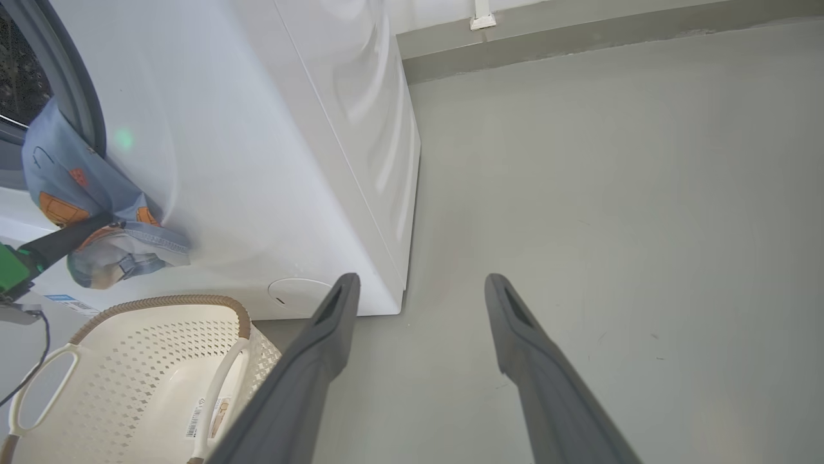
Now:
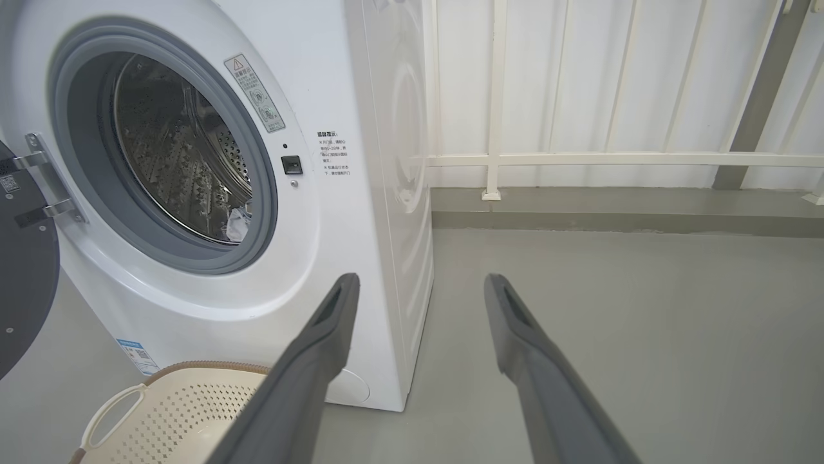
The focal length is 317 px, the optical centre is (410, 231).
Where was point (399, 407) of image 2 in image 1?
[395, 310]
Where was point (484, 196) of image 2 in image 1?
[473, 23]
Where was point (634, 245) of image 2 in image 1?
[678, 53]
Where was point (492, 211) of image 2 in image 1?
[487, 40]
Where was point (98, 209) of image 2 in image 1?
out of view
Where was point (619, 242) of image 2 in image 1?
[658, 54]
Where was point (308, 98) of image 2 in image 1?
out of view
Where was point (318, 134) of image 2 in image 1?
out of view
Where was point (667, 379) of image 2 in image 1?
[743, 216]
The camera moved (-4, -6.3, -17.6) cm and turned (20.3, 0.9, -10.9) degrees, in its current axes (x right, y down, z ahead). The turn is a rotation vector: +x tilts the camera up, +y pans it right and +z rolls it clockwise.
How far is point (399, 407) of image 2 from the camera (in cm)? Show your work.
Same point in image 1: (395, 310)
Lens distortion: small
With the camera's turn undone = (395, 310) rotated by (-20.3, -0.9, 10.9) degrees = (358, 441)
Shift in x = 358 - 399 = -41 px
Pixels from centre = 358 - 410 = -52 px
Depth = (focal length * move right - pixels from centre * move ahead) / shift = (317 * (-4) - (-52) * (-17.6)) / (-41) = (-1268 - 915.2) / (-41) = -2183.2 / (-41) = 53.2 cm
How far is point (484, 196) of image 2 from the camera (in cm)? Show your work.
Same point in image 1: (473, 23)
Lens distortion: small
With the camera's turn undone = (473, 23) rotated by (-20.3, -0.9, 10.9) degrees = (483, 170)
Shift in y = 170 - 196 = -26 px
Pixels from centre = 170 - 231 = -61 px
Depth = (focal length * move down - pixels from centre * move ahead) / shift = (317 * (-6.3) - (-61) * (-17.6)) / (-26) = (-1997.1 - 1073.6) / (-26) = -3070.7 / (-26) = 118.1 cm
